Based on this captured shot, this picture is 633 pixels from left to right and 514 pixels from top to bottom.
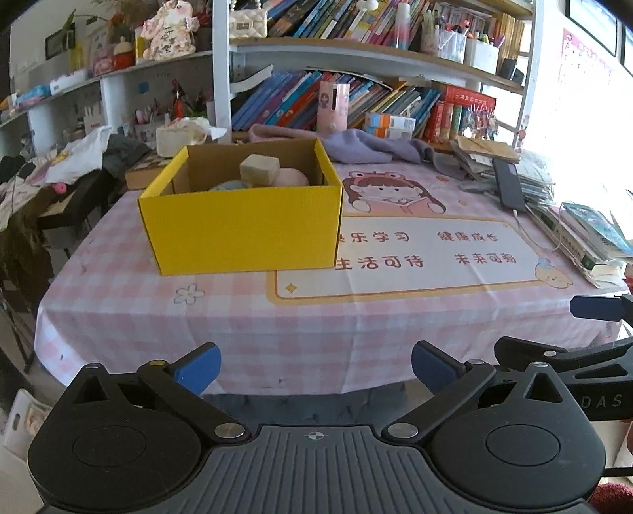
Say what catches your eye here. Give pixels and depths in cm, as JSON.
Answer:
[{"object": "tan block", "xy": [259, 171], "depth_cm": 41.6}, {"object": "yellow box", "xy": [241, 229], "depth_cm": 33.3}, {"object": "pink checked tablecloth", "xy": [119, 308], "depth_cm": 31.2}]

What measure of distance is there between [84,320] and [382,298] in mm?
405

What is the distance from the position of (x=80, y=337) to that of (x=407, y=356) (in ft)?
1.611

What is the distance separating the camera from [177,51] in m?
0.541

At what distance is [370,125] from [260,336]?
68.4 cm

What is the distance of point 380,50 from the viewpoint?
2.044 feet

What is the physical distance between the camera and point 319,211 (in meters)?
0.332

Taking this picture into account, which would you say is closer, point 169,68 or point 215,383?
point 215,383

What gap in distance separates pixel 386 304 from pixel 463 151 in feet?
1.872

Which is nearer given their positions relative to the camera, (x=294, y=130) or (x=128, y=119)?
(x=294, y=130)

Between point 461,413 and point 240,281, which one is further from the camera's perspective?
point 240,281

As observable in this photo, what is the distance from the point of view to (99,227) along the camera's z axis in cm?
45.1

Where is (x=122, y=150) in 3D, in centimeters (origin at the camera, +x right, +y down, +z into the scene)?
(-54.1, -34.2, 63.1)

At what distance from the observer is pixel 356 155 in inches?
27.31

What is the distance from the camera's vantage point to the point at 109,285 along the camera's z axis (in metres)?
0.339

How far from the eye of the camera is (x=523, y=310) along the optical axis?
0.364 m

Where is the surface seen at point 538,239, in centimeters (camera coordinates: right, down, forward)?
(48.0, -7.5, 50.8)

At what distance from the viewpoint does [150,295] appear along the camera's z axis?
13.08 inches
